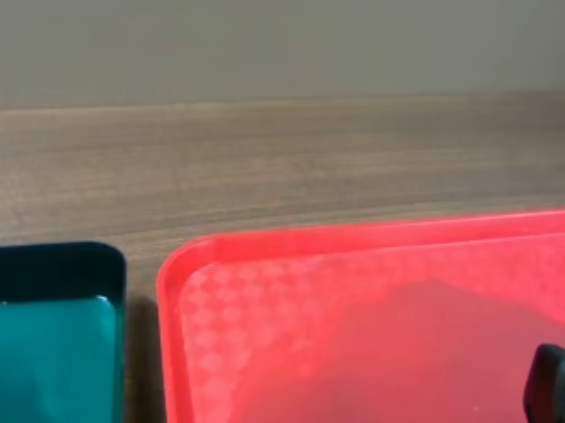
The remaining forward travel before the fingers are even with the tray located at (350, 333) is 7.5 in.
The horizontal offset in the image from the tool tip to the tray located at (350, 333) is 2.3 in to the right.
